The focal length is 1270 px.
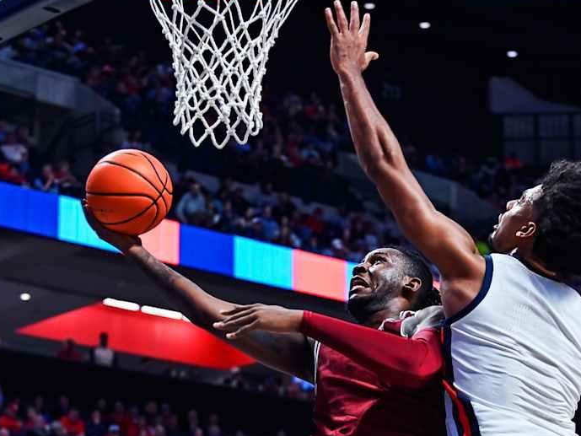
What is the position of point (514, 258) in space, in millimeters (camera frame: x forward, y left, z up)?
(3096, -546, -98)

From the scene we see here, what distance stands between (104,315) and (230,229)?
4890 mm

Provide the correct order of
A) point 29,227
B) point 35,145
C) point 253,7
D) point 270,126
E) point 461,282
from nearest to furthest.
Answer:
point 461,282, point 253,7, point 29,227, point 35,145, point 270,126

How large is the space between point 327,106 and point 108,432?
32.6 ft

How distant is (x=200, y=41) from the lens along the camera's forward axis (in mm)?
5401

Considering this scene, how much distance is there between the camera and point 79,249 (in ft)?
46.6

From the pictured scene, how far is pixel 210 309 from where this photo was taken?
11.7 ft

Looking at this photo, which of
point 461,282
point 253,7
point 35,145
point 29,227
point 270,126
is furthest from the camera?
point 270,126

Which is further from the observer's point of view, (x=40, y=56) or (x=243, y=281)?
(x=40, y=56)

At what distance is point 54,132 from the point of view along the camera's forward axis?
17.1 metres

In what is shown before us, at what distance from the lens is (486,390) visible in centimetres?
296

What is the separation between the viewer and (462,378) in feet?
9.88

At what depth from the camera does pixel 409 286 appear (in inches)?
146

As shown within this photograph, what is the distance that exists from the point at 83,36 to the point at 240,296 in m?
5.72

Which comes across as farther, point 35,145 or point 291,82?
point 291,82

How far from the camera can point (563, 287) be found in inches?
122

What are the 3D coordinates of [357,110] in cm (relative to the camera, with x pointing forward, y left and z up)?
(306, -16, 26)

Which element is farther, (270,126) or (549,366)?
(270,126)

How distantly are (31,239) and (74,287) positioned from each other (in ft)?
10.0

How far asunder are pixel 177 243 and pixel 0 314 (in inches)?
196

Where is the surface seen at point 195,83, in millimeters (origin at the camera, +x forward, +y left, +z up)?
(5491, 411, 581)

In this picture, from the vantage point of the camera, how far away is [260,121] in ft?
18.0

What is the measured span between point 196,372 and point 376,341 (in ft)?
57.3
